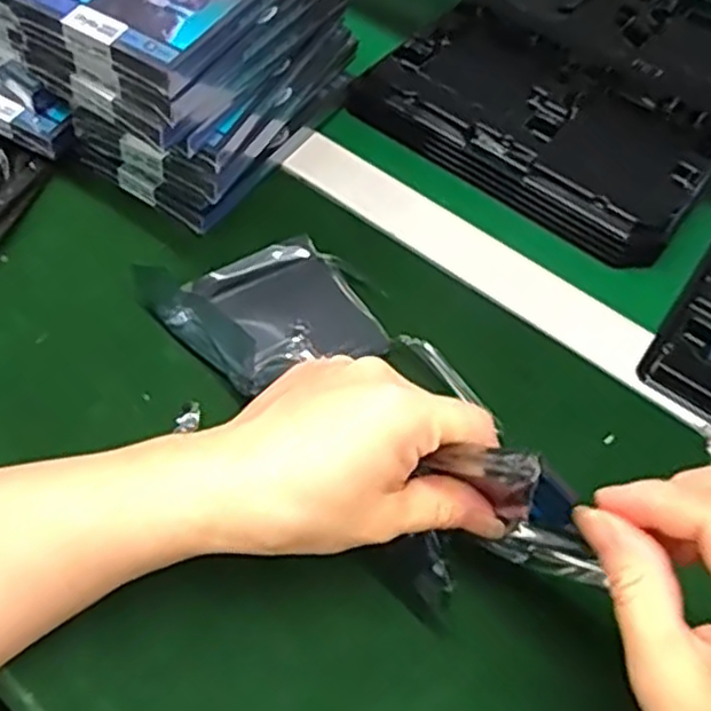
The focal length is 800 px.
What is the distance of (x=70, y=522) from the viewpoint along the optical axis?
0.945 ft

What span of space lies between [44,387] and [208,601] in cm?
13.7

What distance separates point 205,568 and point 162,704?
5.3cm

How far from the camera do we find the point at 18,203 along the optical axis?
0.44m

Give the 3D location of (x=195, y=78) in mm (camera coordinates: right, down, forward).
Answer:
(-75, -130, 355)

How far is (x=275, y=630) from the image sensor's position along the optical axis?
338 millimetres

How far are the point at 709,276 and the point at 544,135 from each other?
0.13 m

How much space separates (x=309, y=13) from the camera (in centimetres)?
42.4

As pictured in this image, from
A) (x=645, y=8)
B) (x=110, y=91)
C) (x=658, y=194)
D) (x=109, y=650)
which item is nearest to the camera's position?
(x=109, y=650)

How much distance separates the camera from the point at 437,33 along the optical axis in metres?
0.55

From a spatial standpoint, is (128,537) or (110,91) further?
(110,91)

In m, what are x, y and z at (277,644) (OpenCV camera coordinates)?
(-0.033, 0.115, 0.336)

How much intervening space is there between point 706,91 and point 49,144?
0.44 m

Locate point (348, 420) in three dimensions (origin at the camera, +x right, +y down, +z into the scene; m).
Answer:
(-0.003, 0.023, 0.297)

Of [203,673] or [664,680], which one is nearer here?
[664,680]

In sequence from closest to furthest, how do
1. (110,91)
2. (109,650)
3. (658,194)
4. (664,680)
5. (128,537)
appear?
(664,680) → (128,537) → (109,650) → (110,91) → (658,194)

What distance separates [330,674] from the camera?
33.4 centimetres

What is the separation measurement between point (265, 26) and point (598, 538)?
0.923 ft

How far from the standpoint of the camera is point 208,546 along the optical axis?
29.7cm

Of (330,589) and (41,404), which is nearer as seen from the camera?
(330,589)

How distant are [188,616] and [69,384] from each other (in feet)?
0.43

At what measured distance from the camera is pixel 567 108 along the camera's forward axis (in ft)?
1.71

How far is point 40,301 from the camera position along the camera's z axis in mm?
412
